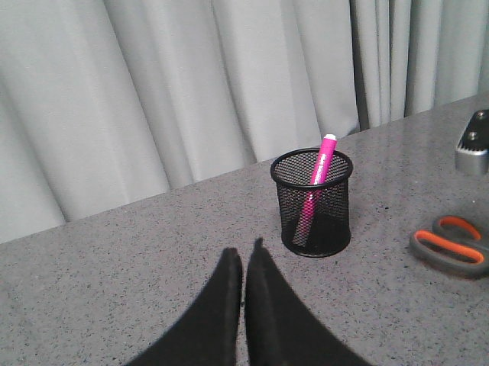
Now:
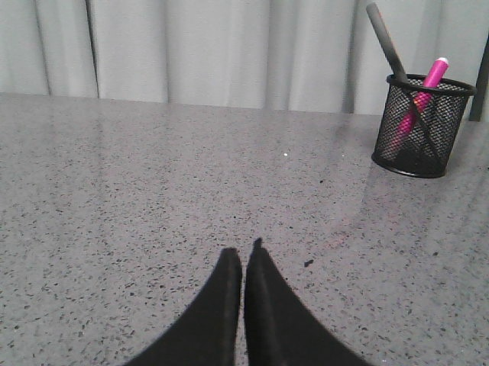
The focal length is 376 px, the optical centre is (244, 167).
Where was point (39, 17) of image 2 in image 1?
out of view
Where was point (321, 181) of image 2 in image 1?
hidden
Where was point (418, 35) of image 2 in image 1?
[290, 79]
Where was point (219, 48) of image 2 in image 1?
[101, 153]
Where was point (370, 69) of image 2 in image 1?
[258, 120]
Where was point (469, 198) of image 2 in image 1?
[376, 269]
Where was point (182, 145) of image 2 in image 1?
[93, 299]
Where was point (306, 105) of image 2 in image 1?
[210, 172]
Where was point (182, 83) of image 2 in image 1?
[74, 195]
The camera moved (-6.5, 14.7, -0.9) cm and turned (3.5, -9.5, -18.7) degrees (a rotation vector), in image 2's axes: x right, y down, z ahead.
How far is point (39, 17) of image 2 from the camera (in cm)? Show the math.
In image 1: out of view, so can't triangulate
Estimated depth ≈ 54.8 cm
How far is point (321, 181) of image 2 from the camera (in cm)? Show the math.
In image 1: hidden, so can't triangulate
Estimated depth ≈ 38.0 cm
